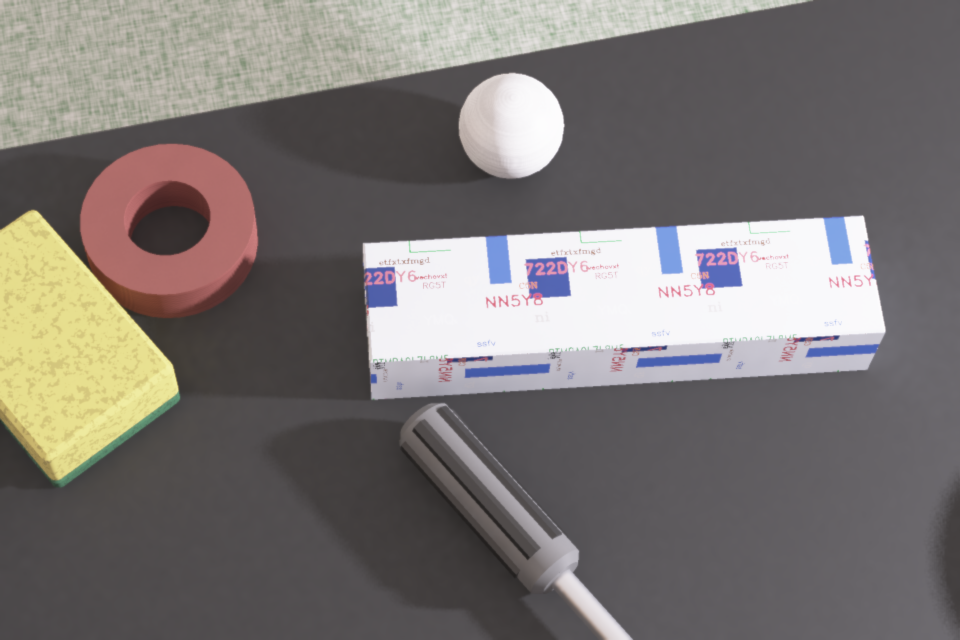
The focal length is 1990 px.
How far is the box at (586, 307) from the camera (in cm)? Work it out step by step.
Physical span: about 18.4 cm
Edge pixels: (367, 321), (876, 290)
Span in the image = sqrt((876 - 367)^2 + (321 - 290)^2) = 510 px
Depth = focal length * physical span / span in the image = 1990 * 18.4 / 510 = 71.8 cm
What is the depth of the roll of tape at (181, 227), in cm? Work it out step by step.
Physical span: about 6.3 cm
Edge pixels: (86, 251), (253, 210)
Span in the image = sqrt((253 - 86)^2 + (251 - 210)^2) = 172 px
Depth = focal length * physical span / span in the image = 1990 * 6.3 / 172 = 72.9 cm
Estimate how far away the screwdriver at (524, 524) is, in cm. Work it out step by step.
Physical span: about 2.3 cm
Edge pixels: (493, 553), (542, 509)
Span in the image = sqrt((542 - 493)^2 + (553 - 509)^2) = 66 px
Depth = focal length * physical span / span in the image = 1990 * 2.3 / 66 = 69.3 cm
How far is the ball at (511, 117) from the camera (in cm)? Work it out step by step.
Physical span: about 3.9 cm
Edge pixels: (511, 74), (511, 177)
Span in the image = 177 - 74 = 103 px
Depth = focal length * physical span / span in the image = 1990 * 3.9 / 103 = 75.3 cm
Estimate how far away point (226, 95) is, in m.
1.876
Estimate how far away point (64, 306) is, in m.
0.712
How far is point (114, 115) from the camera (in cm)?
186.2
